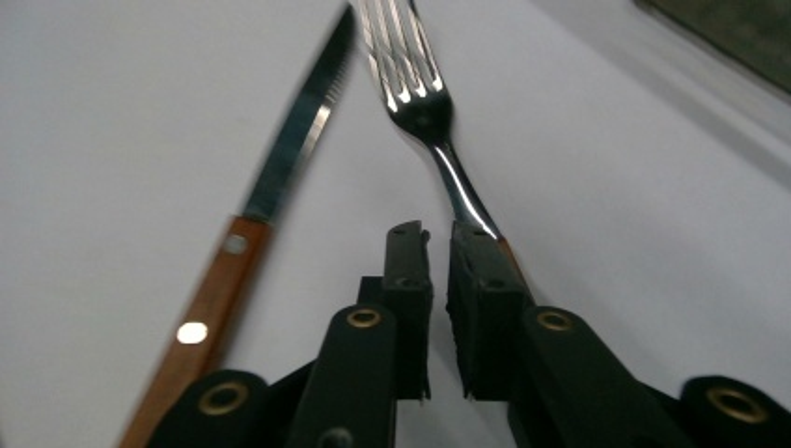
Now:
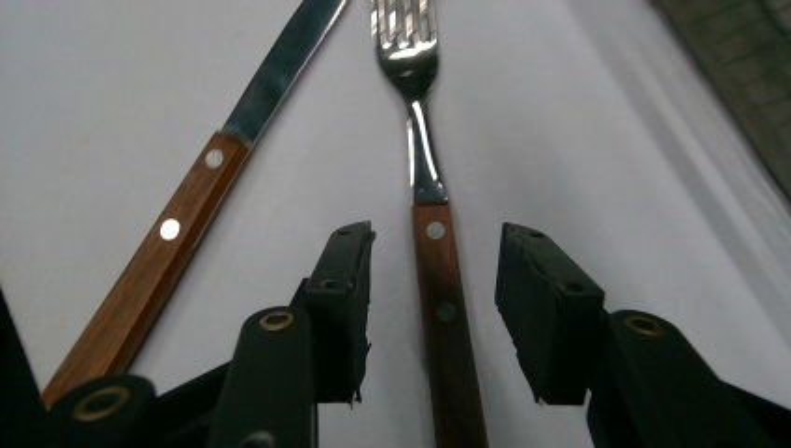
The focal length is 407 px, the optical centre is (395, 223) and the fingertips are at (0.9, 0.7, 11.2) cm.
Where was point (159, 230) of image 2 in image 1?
[178, 338]
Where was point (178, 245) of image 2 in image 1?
[207, 344]
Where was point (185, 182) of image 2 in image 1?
[206, 277]
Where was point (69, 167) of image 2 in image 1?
[77, 289]
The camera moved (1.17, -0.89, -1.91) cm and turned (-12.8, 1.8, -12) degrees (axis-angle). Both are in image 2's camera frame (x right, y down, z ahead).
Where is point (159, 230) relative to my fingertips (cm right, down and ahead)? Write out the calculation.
In image 1: (178, 338)
Lens distortion: small
With the camera's turn undone = (178, 338) rotated by (12.8, -1.8, 12) degrees = (157, 198)
Disparity in y = 198 − 230 = -32 px
Pixels from centre = 198 − 223 = -25 px
Depth = (focal length × move down − pixels from centre × move ahead) / disparity = (407 × (-0.89) − (-25) × (-1.91)) / (-32) = (-362.23 − 47.75) / (-32) = -409.98 / (-32) = 12.8 cm
Right of the camera = (x − centre x) × depth / focal length = (159 − 395) × 12.8 / 407 = -7.4 cm
Down from the camera = (y − centre y) × depth / focal length = (230 − 223) × 12.8 / 407 = 0.2 cm
From the fingertips = (right, down, depth) − fingertips = (-7.4, 0.2, 12.8) − (0.9, 0.7, 11.2) = (-8.3, -0.5, 1.6) cm
If I closed now, would that point be between the fingertips? no
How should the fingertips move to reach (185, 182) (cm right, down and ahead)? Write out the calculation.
In image 1: (206, 277)
Lens distortion: small
With the camera's turn undone = (206, 277) rotated by (12.8, -1.8, 12) degrees = (191, 144)
Disparity in y = 144 − 182 = -38 px
Pixels from centre = 144 − 223 = -79 px
Depth = (focal length × move down − pixels from centre × move ahead) / disparity = (407 × (-0.89) − (-79) × (-1.91)) / (-38) = (-362.23 − 150.89) / (-38) = -513.12 / (-38) = 13.5 cm
Right of the camera = (x − centre x) × depth / focal length = (185 − 395) × 13.5 / 407 = -7.0 cm
Down from the camera = (y − centre y) × depth / focal length = (182 − 223) × 13.5 / 407 = -1.4 cm
From the fingertips = (right, down, depth) − fingertips = (-7.0, -1.4, 13.5) − (0.9, 0.7, 11.2) = (-7.9, -2.1, 2.3) cm
If I closed now, would that point be between the fingertips? no
